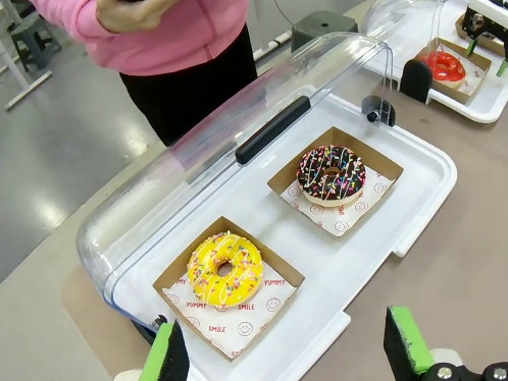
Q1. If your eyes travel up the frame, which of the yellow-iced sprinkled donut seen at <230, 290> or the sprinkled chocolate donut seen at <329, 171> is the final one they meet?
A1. The sprinkled chocolate donut.

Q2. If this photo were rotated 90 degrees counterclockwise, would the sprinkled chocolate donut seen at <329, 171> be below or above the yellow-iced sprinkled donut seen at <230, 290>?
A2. Above.

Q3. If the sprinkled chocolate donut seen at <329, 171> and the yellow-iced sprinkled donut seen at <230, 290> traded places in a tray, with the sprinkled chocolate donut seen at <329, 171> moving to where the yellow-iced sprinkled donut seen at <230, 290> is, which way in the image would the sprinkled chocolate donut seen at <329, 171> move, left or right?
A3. Left.

